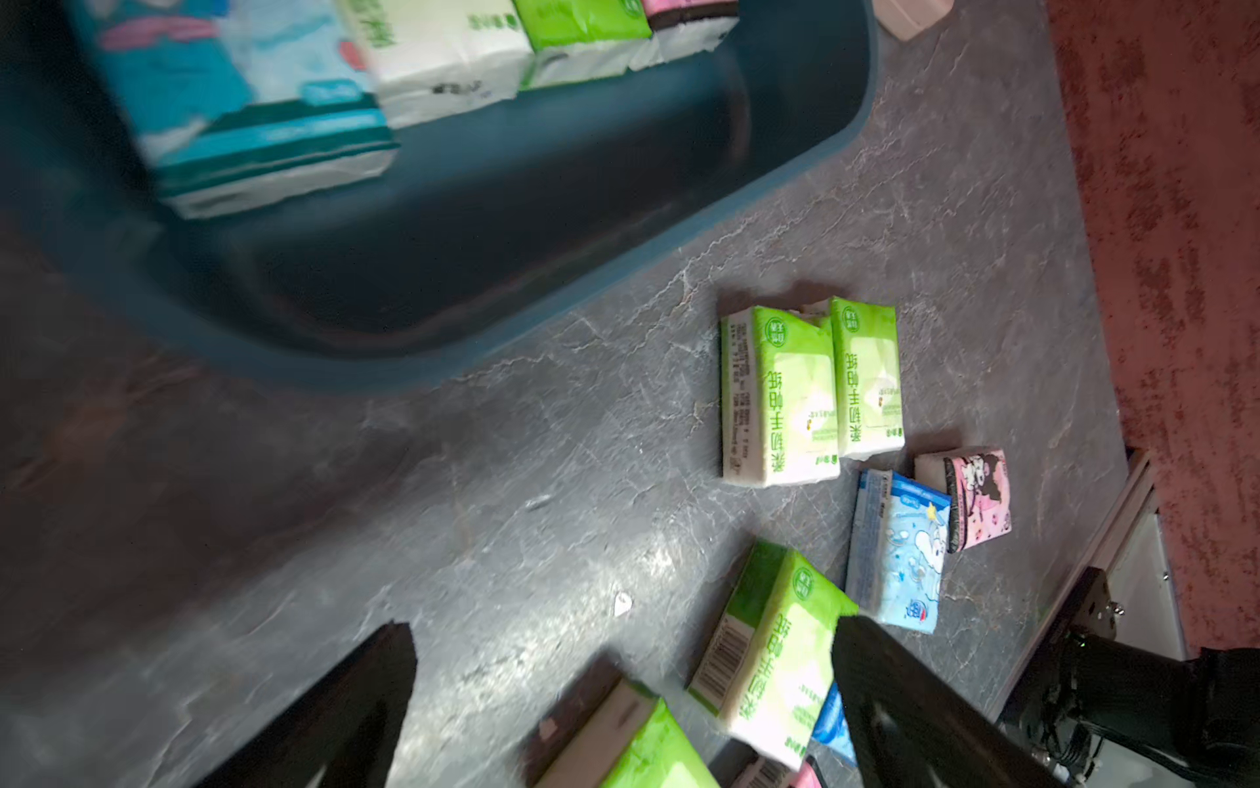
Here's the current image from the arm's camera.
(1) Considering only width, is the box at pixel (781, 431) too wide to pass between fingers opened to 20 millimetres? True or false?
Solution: True
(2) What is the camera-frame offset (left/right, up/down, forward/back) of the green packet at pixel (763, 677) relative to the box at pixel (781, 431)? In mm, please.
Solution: Left by 10 millimetres; down by 92 millimetres; back by 9 millimetres
